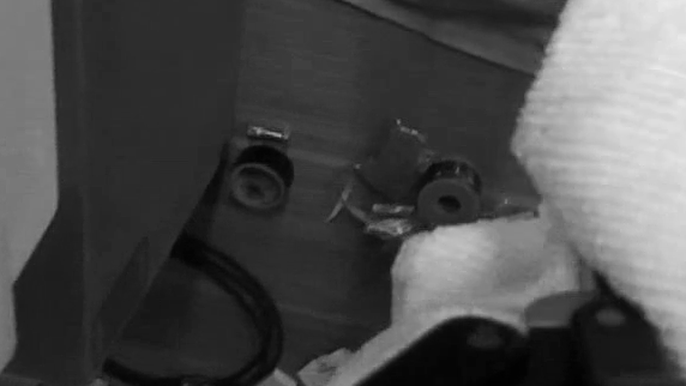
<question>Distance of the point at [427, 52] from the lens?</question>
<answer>67.2cm</answer>
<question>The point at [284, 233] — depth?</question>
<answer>81.2cm</answer>
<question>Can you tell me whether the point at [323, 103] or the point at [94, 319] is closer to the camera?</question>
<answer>The point at [94, 319]</answer>
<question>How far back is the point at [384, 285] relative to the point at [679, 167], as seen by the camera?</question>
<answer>70.0cm</answer>
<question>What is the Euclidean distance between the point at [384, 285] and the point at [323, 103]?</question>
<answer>19.7cm</answer>
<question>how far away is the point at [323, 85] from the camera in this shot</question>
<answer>71.0cm</answer>
